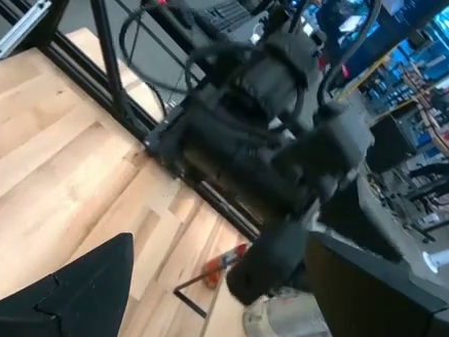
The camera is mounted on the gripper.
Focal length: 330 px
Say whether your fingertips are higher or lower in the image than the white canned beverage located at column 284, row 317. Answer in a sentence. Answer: The fingertips are higher in the image.
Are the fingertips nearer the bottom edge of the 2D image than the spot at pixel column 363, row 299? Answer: No.
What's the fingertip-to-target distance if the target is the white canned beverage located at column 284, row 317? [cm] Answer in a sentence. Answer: The straight-line distance between the gripper tips and the white canned beverage located at column 284, row 317 is 37.0 cm.
